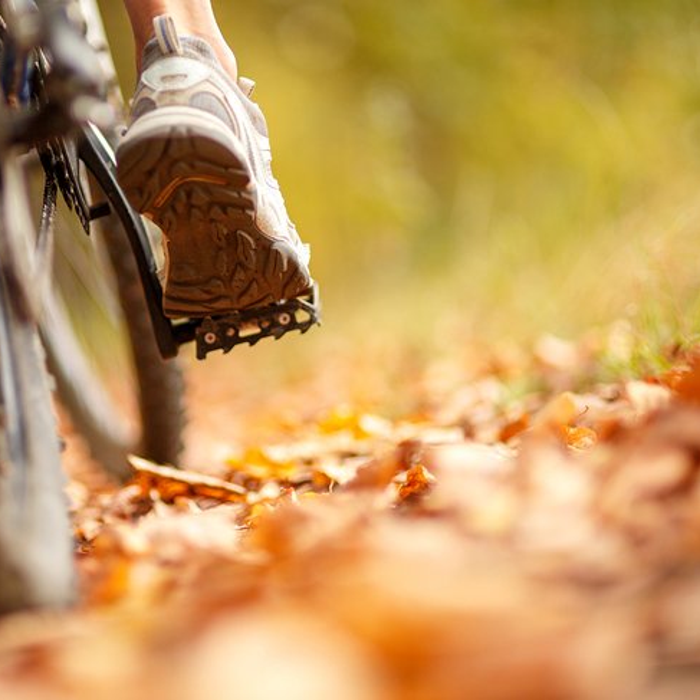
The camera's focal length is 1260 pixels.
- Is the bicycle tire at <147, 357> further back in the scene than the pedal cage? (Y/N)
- Y.
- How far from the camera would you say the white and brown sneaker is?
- Approx. 83.0 centimetres.
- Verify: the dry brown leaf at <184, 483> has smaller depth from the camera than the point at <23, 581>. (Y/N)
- N.
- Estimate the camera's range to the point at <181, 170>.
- Approx. 81.7 centimetres.
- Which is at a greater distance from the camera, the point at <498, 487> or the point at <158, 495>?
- The point at <158, 495>.
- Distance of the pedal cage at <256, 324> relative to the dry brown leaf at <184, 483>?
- Approx. 13.4 centimetres.
